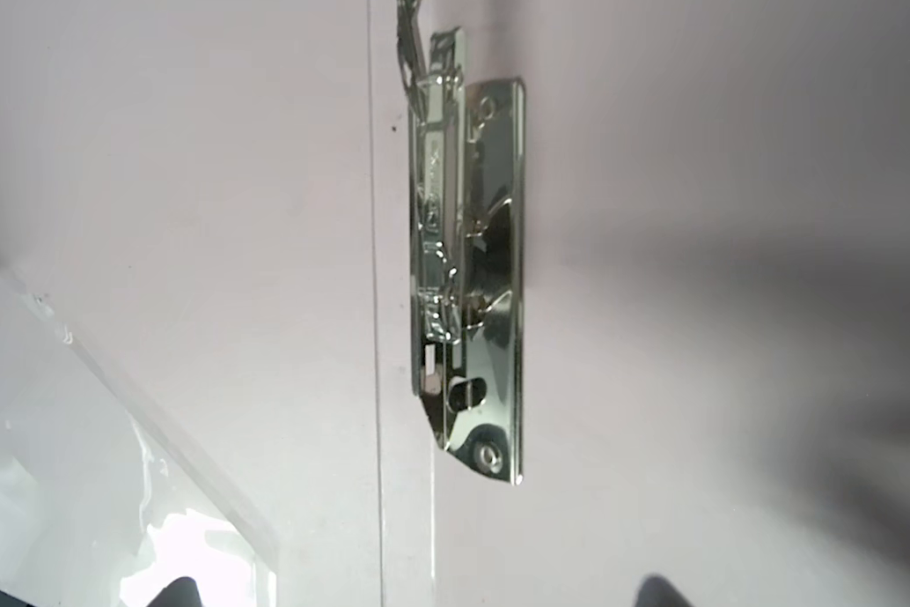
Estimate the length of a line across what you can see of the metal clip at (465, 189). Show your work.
True size ~ 10.6 cm
Endpoints: (458, 29), (479, 472)
Apparent size = sqrt((479 - 458)**2 + (472 - 29)**2) = 443 px
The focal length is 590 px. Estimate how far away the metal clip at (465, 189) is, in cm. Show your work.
Distance = focal length * true size / apparent size = 590 * 10.6 / 443 = 14.1 cm
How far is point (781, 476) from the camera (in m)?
0.109
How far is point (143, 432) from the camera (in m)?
0.233
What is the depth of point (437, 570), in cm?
17.8
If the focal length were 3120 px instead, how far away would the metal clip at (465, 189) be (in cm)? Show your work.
Distance = focal length * true size / apparent size = 3120 * 10.6 / 443 = 74.7 cm
